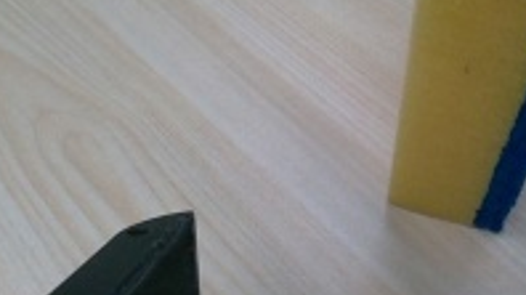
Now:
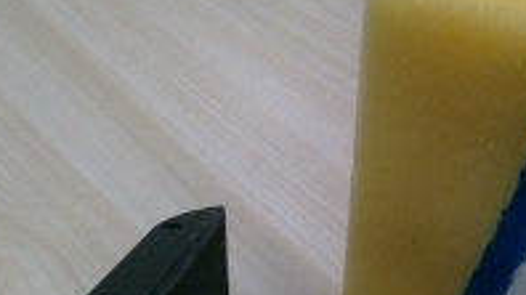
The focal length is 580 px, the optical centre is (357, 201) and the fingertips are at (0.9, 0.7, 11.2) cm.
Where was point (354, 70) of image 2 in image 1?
out of view
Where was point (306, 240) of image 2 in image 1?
[356, 126]
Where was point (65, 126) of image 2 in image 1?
[133, 23]
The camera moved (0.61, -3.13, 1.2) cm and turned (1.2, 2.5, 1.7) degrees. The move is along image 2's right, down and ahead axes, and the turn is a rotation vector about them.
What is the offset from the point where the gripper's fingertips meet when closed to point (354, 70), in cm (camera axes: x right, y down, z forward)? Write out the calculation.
Match in image 1: out of view, so can't triangulate
Depth ~ 21.0 cm
Right of the camera = (x - centre x) * depth / focal length = (354 - 357) * 21.0 / 580 = -0.1 cm
Down from the camera = (y - centre y) * depth / focal length = (70 - 201) * 21.0 / 580 = -4.7 cm
Offset = (right, down, depth) - fingertips = (-0.1, -4.7, 21.0) - (0.9, 0.7, 11.2) = (-1.0, -5.4, 9.8) cm
Is that point where the fingertips would close? no
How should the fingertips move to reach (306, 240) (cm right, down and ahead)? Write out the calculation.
Match in image 1: (356, 126)
Lens distortion: small
With the camera's turn undone = (356, 126) rotated by (-1.2, -2.5, -1.7) degrees = (329, 139)
Parallax in y = 139 - 240 = -101 px
Pixels from centre = 139 - 201 = -62 px
Depth = (focal length * move down - pixels from centre * move ahead) / parallax = (580 * (-3.13) - (-62) * 1.2) / (-101) = (-1815.4 - (-74.4)) / (-101) = -1741 / (-101) = 17.2 cm
Right of the camera = (x - centre x) * depth / focal length = (306 - 357) * 17.2 / 580 = -1.5 cm
Down from the camera = (y - centre y) * depth / focal length = (240 - 201) * 17.2 / 580 = 1.2 cm
Offset = (right, down, depth) - fingertips = (-1.5, 1.2, 17.2) - (0.9, 0.7, 11.2) = (-2.4, 0.5, 6.0) cm
Is that point where the fingertips would close? no
